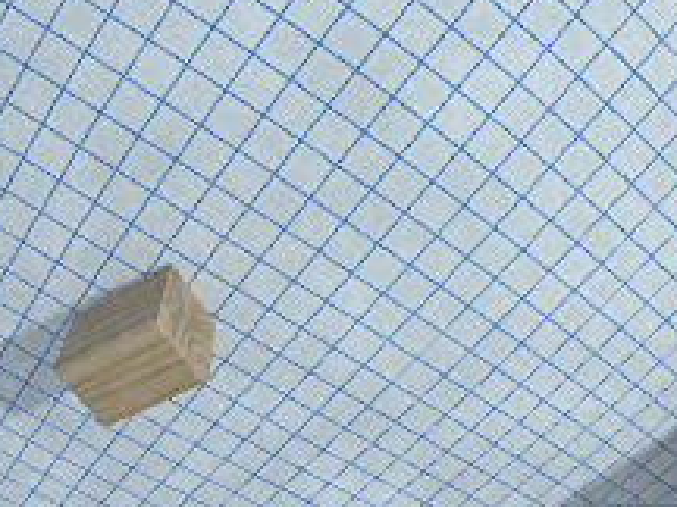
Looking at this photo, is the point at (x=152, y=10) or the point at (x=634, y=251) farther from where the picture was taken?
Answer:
point at (x=634, y=251)
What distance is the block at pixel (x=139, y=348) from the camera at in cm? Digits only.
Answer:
25.6
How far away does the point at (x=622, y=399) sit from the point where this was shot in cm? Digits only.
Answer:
33.3
